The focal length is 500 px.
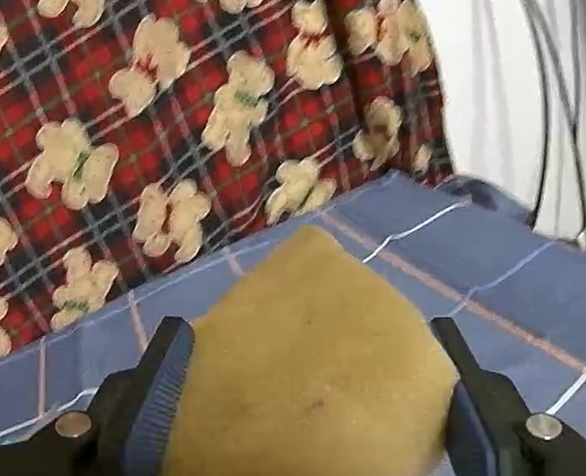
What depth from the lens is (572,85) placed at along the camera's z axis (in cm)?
55.9

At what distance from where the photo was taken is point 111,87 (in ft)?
1.145

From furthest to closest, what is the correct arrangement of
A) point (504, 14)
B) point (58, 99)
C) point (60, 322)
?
1. point (504, 14)
2. point (60, 322)
3. point (58, 99)

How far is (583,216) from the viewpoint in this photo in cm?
62.8

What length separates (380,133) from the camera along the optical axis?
1.465 feet

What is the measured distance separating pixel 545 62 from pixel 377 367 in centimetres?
57.6

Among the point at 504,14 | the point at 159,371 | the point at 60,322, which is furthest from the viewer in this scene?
the point at 504,14

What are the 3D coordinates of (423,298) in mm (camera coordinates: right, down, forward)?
(80, 38, 299)

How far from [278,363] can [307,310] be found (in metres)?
0.013

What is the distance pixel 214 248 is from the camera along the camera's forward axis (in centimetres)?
43.5

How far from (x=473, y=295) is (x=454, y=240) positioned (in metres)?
0.064

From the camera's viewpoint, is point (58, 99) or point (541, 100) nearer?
point (58, 99)

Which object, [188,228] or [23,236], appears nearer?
[23,236]

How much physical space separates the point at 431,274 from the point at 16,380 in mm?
322

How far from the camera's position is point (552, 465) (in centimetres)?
6.5

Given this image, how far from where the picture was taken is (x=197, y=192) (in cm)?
41.3

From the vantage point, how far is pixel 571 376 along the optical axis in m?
0.205

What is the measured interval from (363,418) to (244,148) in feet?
1.134

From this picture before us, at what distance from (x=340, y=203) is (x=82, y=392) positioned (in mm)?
271

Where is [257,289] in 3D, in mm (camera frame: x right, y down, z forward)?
(-9, 13, 121)

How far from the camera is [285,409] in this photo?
97 mm

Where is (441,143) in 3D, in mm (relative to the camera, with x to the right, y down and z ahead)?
(148, -93, 475)
